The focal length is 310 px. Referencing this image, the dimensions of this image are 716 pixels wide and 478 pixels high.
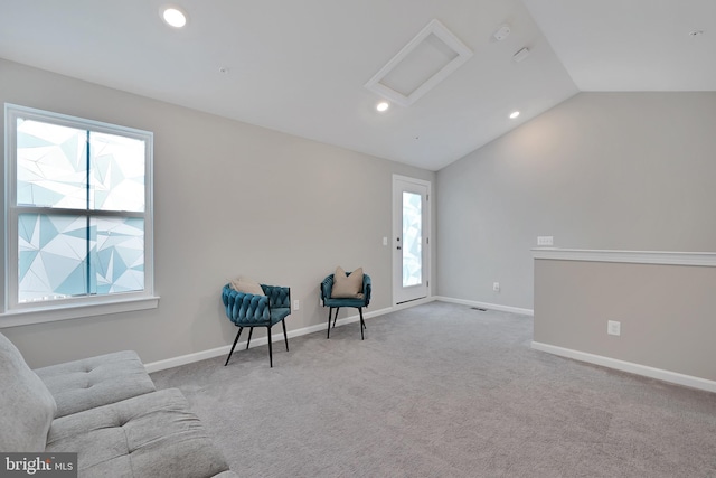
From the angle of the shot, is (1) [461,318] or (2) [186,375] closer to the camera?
(2) [186,375]

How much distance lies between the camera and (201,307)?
120 inches

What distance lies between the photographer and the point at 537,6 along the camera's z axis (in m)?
2.67

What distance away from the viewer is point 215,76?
8.75 ft

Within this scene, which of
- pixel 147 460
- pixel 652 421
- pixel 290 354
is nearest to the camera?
pixel 147 460

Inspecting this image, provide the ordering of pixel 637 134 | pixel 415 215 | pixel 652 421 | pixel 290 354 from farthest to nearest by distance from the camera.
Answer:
pixel 415 215, pixel 637 134, pixel 290 354, pixel 652 421

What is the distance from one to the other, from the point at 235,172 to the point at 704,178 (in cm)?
524

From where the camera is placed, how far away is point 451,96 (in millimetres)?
3668

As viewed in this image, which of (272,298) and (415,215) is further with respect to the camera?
(415,215)

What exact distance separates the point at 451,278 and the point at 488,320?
4.31ft

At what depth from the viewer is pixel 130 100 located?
2670 millimetres

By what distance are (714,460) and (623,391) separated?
0.79 meters

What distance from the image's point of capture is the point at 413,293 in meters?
5.40

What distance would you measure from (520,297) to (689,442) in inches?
121

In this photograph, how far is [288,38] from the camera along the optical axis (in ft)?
8.05

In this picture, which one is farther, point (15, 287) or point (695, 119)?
point (695, 119)

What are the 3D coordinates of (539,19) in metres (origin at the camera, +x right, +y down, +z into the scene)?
(1.64, -1.98, 2.84)

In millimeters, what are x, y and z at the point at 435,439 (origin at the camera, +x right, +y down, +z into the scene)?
(463, 1193, 1872)

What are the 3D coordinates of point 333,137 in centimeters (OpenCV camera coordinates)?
(-31, -130, 400)

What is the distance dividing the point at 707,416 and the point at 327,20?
12.6 feet

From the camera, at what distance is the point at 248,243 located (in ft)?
11.1

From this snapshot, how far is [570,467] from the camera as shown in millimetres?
1643

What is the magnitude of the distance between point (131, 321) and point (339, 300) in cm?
200
